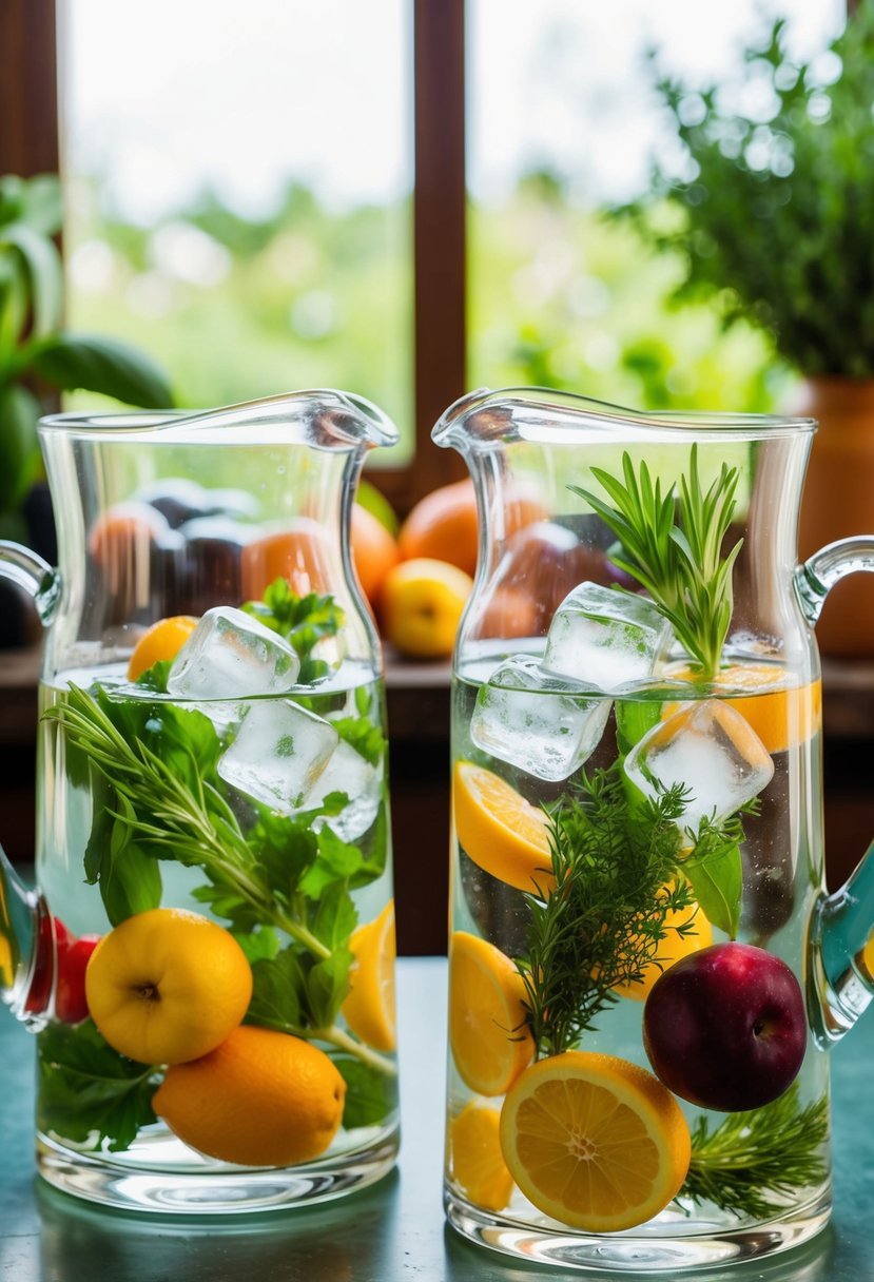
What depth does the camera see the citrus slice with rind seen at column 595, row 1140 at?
33.0 in from the camera.

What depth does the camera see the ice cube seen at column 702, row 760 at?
33.2 in from the camera.

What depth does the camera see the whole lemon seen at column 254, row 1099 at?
34.6 in from the camera.

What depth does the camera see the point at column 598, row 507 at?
34.1 in from the camera.

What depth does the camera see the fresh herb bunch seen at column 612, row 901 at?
33.2 in from the camera.

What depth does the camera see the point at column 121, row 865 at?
35.1 in from the camera.

